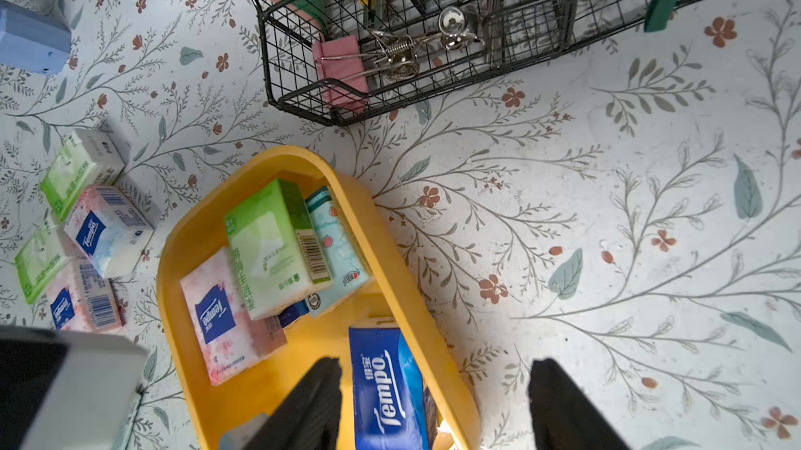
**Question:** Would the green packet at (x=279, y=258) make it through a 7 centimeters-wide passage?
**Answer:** Yes.

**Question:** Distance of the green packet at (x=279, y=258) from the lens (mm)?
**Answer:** Around 225 millimeters.

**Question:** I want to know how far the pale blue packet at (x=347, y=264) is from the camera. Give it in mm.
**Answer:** Around 246 millimeters.

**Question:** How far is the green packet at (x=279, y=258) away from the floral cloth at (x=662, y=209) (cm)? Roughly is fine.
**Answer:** Around 25 centimeters.

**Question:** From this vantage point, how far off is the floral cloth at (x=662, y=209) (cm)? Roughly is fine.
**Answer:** Around 22 centimeters.

